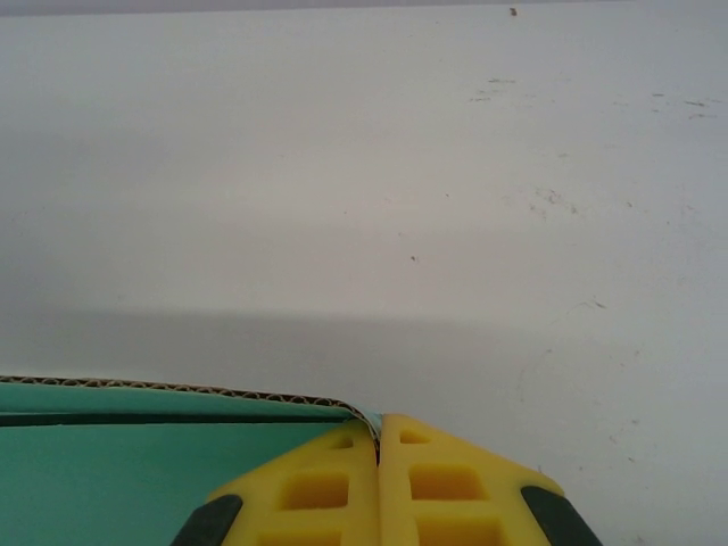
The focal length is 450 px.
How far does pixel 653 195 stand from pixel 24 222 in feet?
1.346

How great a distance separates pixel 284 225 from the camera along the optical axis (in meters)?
0.279

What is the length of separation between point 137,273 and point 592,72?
14.75 inches

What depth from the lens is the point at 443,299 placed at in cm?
24.1

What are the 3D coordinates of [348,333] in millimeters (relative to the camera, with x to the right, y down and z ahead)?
(-9, 32, 232)

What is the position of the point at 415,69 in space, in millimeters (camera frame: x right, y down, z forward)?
(42, -172, 377)

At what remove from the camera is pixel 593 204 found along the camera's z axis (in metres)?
0.276

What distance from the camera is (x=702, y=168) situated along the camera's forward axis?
0.288m

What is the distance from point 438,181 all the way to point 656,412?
17.8cm

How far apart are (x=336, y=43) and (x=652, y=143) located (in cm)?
28.0

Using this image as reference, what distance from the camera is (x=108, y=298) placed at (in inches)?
9.98

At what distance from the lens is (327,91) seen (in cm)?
36.6

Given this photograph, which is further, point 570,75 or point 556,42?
point 556,42

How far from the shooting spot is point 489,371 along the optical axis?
8.47 inches

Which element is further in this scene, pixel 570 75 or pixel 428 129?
pixel 570 75

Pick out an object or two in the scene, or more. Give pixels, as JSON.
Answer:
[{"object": "paper box", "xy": [148, 478]}]

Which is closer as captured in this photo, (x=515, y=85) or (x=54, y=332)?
(x=54, y=332)

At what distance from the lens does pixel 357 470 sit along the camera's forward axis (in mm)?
71
